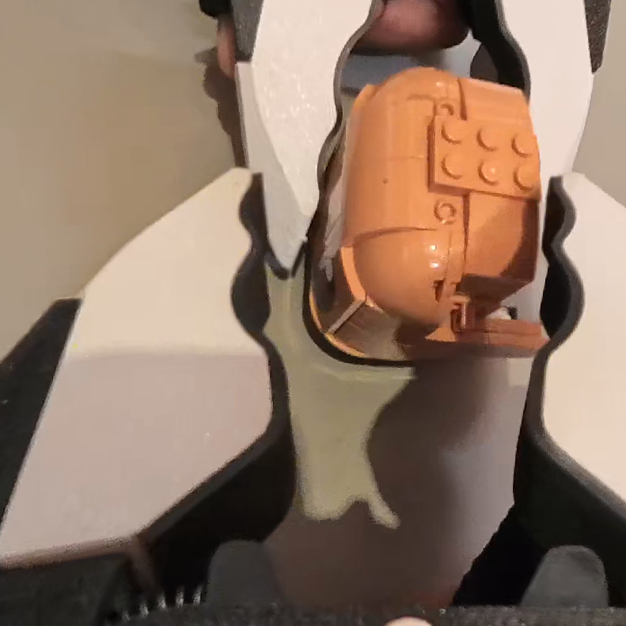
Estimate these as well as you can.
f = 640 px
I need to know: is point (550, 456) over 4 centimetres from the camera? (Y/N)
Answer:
Y
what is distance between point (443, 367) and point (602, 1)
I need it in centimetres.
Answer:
Close to 11.4 centimetres.
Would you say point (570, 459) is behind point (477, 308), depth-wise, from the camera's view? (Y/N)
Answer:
N
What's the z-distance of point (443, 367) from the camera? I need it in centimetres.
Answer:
Roughly 18.1 centimetres.
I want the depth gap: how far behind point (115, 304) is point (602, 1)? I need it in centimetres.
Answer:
Close to 6.5 centimetres.
